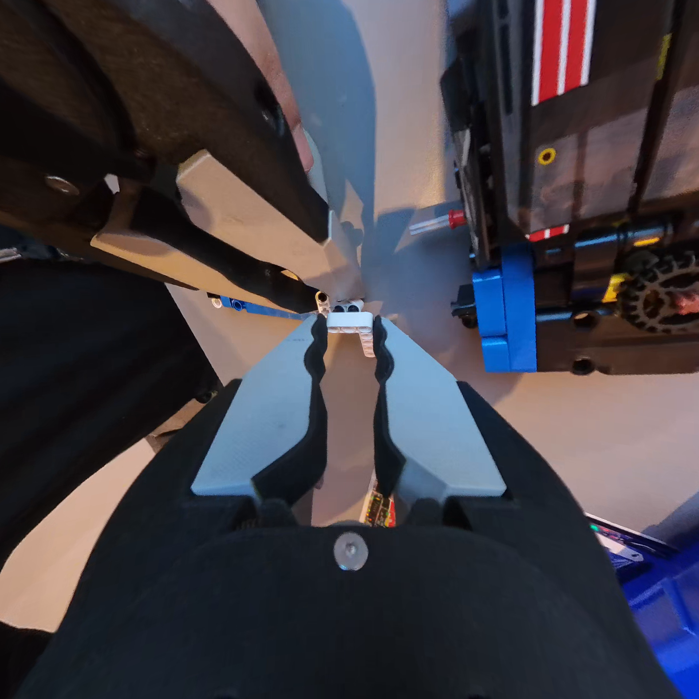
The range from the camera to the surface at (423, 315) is 156 mm.
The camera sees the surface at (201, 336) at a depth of 236 mm.
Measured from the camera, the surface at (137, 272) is 115 mm away.
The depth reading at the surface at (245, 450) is 71 mm.
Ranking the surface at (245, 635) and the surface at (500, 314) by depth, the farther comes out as the surface at (500, 314).
